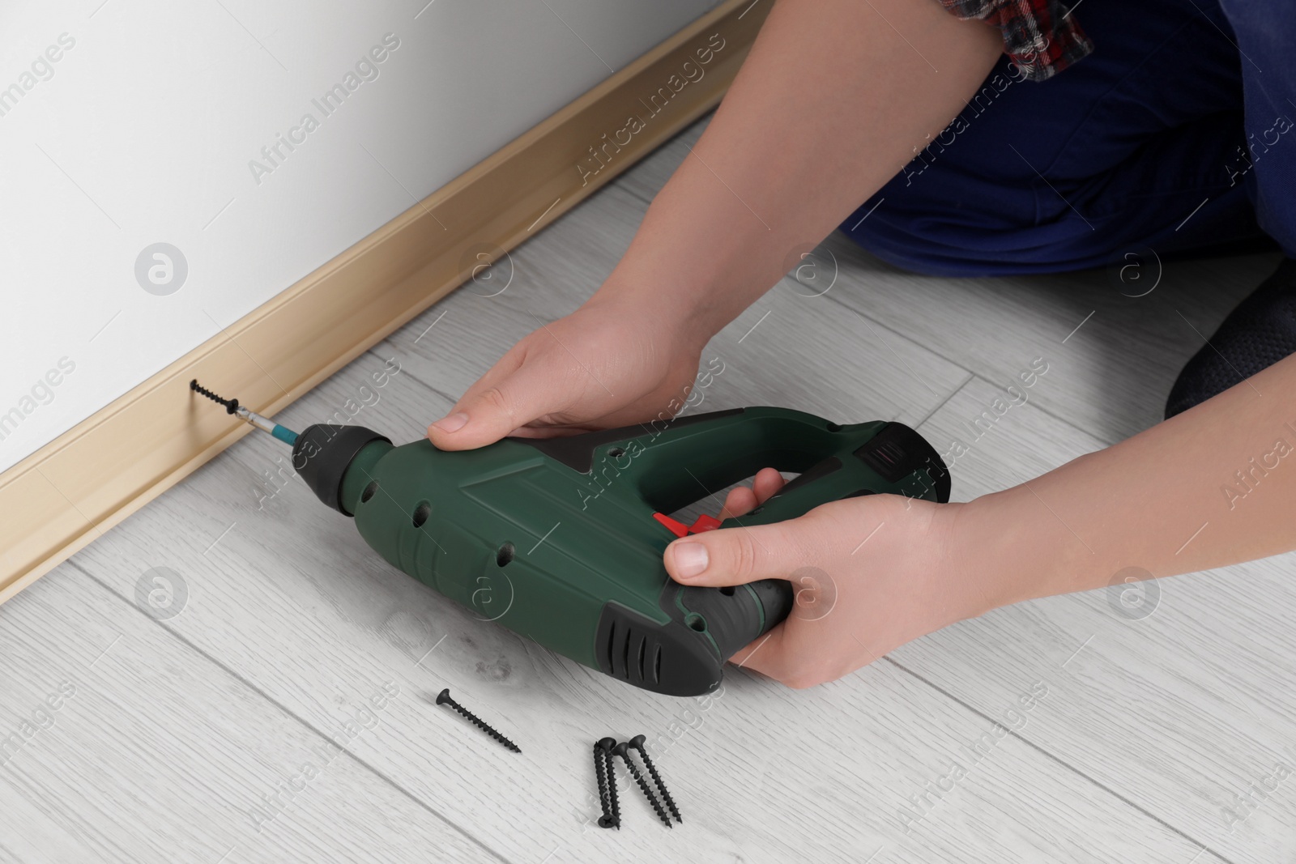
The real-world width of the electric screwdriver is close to 9.4 centimetres.
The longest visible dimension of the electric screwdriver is 30.0 centimetres.
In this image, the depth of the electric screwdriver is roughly 63.4 centimetres.
